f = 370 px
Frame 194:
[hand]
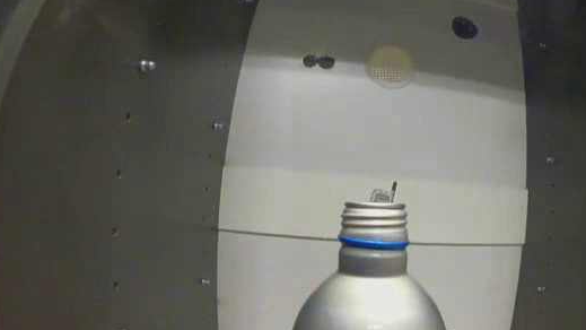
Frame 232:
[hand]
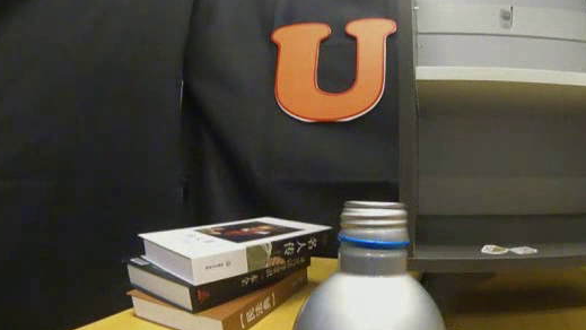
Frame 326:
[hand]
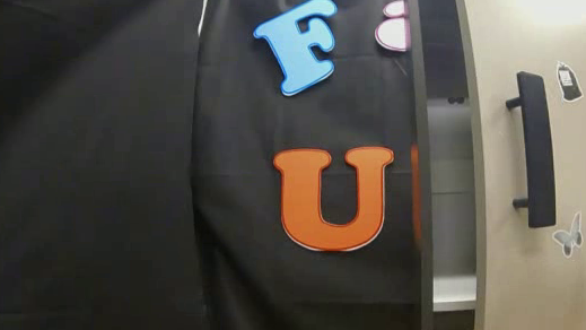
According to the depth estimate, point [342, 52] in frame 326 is 95.4 centimetres from the camera.
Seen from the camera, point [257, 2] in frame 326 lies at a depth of 105.2 centimetres.
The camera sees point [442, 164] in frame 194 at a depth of 34.2 centimetres.
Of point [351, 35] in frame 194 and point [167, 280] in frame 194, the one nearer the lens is point [167, 280] in frame 194.
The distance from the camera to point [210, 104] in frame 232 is 88.9 centimetres.
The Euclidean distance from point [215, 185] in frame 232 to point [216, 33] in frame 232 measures 45.0 centimetres.
